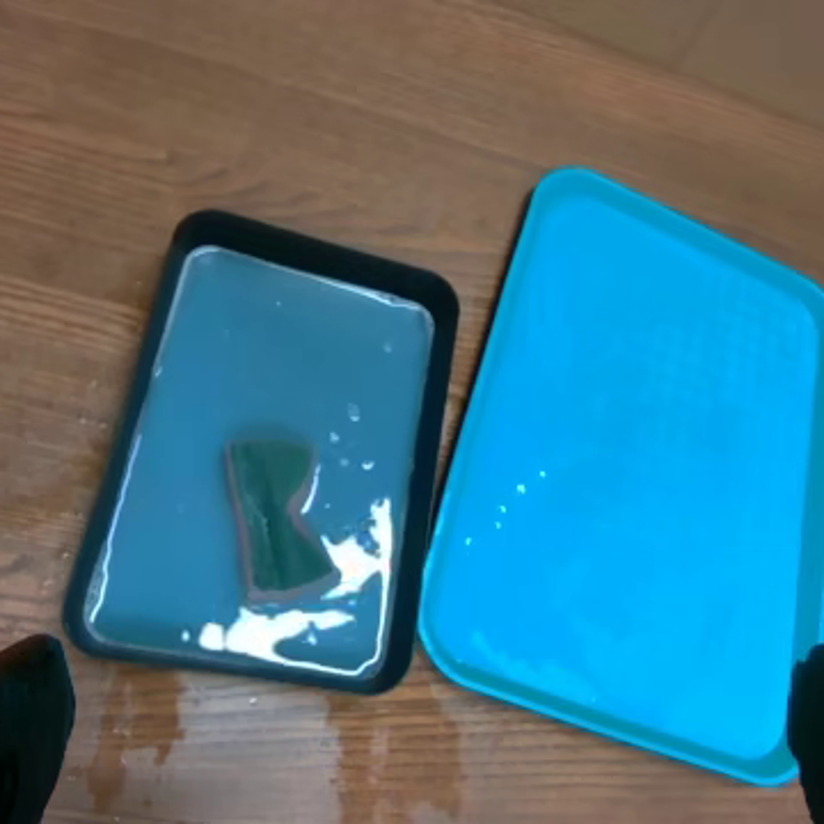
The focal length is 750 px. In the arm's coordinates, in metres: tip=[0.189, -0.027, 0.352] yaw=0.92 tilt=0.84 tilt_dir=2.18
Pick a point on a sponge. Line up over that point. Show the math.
Sponge: pixel (275, 516)
Going straight down, the gripper lands at: (217, 671)
Offset right in the picture ≈ 0.026 m
Offset up in the picture ≈ 0.090 m
Picture right, in the arm's axes = (cos(yaw), sin(yaw)) = (cos(0.92), sin(0.92)) = (0.606, 0.796)
Picture up, in the arm's axes = (-sin(yaw), cos(yaw)) = (-0.796, 0.606)
Move = offset right · picture right + offset up · picture up = 0.026 · (0.606, 0.796) + 0.090 · (-0.796, 0.606) = (-0.056, 0.075) m
New position = tip + move = (0.189, -0.027) + (-0.056, 0.075) = (0.133, 0.048) m
Distance to move = √((-0.056)² + 0.075²) = 0.094 m
Lined up before the move (within 0.02 m)? 0.094 ≥ 0.02, so no
